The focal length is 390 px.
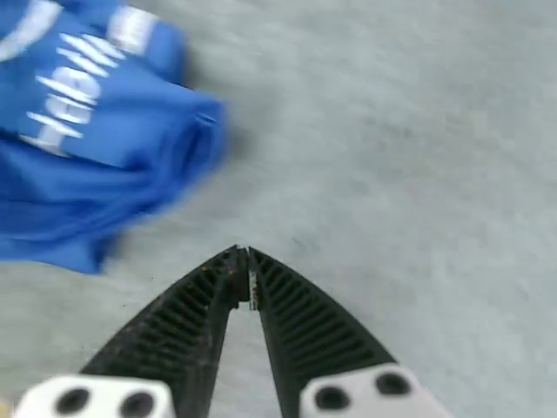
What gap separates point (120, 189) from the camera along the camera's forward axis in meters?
0.210

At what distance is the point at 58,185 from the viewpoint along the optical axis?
19.9 cm

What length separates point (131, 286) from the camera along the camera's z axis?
0.793ft

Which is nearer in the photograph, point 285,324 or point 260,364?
point 285,324

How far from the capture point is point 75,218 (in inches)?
8.08

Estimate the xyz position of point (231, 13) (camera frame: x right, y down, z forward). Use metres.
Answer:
(-0.023, -0.104, 0.216)

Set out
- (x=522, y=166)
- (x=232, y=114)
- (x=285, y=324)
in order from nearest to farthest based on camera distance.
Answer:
1. (x=285, y=324)
2. (x=232, y=114)
3. (x=522, y=166)

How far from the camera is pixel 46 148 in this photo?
0.197 metres

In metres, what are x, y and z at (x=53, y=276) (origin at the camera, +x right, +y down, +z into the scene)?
(-0.128, 0.042, 0.231)

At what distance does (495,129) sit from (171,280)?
232 mm

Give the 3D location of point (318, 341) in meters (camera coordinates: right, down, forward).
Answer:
(0.010, 0.032, 0.092)

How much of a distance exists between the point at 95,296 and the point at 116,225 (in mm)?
53

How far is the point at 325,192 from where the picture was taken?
252mm

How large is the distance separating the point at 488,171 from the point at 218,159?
0.599 feet

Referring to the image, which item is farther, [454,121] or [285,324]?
[454,121]

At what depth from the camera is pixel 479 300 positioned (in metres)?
0.295

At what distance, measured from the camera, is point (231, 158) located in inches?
9.26

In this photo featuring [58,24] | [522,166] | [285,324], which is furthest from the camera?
[522,166]

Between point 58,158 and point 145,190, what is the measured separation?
0.145 feet

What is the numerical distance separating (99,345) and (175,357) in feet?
0.630

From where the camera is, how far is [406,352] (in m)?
0.294

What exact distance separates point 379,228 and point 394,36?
0.120 m
